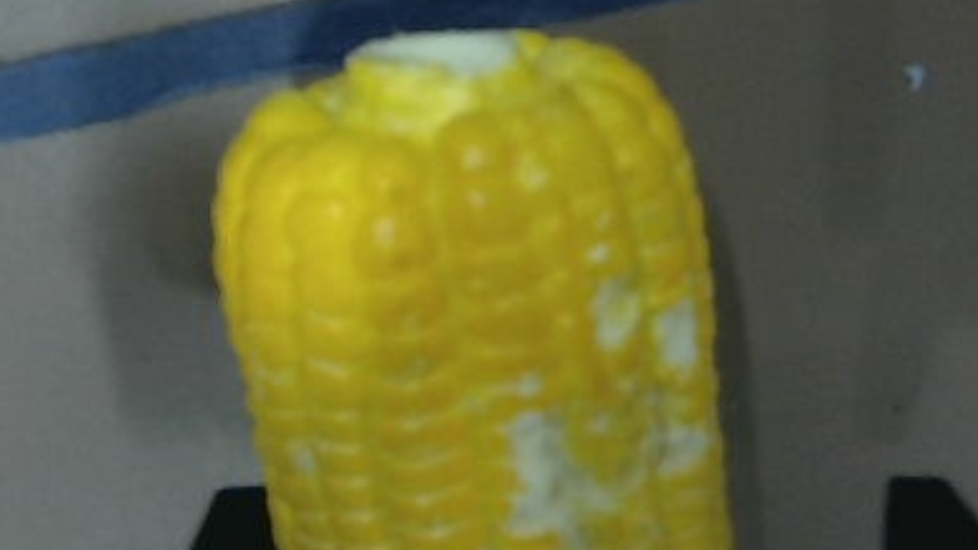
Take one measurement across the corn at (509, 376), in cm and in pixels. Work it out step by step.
Real span ~ 5.0 cm
Edges: (249, 395), (716, 361)
Span in pixels = sqrt((716 - 249)**2 + (395 - 361)**2) = 468 px
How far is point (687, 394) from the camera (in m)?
0.125
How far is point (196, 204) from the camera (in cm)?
16.1
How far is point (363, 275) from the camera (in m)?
0.114
